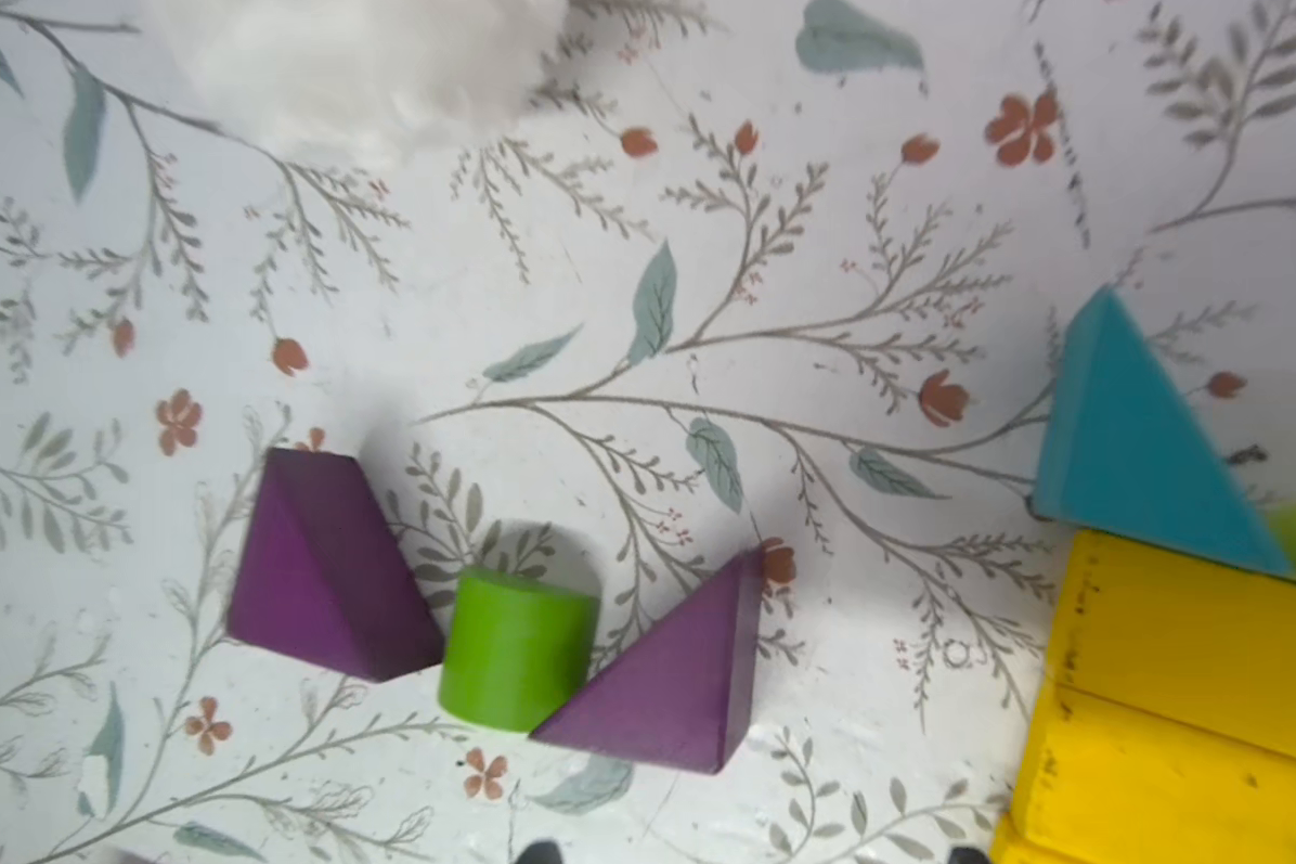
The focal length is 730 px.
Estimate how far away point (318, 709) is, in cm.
19.3
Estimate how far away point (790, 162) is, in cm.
17.7
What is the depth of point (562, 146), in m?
0.189
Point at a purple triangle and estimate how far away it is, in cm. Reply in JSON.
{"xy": [664, 705], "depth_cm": 14.6}
